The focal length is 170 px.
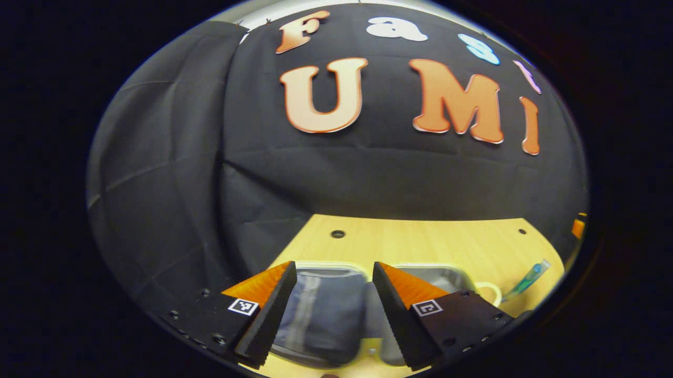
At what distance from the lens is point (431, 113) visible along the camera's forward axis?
0.418 metres

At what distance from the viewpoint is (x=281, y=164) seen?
0.618 meters

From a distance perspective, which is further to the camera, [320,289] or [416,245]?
[416,245]

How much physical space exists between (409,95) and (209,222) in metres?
0.923

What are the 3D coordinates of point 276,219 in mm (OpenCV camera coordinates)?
(-273, 147, 722)

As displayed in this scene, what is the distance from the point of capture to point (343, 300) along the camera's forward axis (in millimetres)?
263

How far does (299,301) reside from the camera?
261mm

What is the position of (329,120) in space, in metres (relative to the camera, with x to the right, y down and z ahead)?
(-0.023, -0.265, 0.506)

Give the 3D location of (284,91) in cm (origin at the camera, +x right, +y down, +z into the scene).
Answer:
(-19.3, -42.4, 49.6)

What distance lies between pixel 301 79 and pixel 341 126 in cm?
26.4

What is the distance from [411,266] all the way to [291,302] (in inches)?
10.85

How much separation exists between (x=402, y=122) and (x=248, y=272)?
103.8cm

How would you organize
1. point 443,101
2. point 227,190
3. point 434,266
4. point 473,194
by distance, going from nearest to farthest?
1. point 434,266
2. point 443,101
3. point 473,194
4. point 227,190

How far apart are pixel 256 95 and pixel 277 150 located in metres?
0.298

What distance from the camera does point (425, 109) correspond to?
0.417 m

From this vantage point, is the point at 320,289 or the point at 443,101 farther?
the point at 443,101

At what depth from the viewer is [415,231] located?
0.562 metres

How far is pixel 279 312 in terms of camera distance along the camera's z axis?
0.074 metres

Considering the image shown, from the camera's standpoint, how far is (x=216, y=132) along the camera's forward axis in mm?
530

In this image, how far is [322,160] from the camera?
58.9 cm

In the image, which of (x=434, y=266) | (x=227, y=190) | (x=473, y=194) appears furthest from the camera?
(x=227, y=190)

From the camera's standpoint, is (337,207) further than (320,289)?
Yes

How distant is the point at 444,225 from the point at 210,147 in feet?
3.376
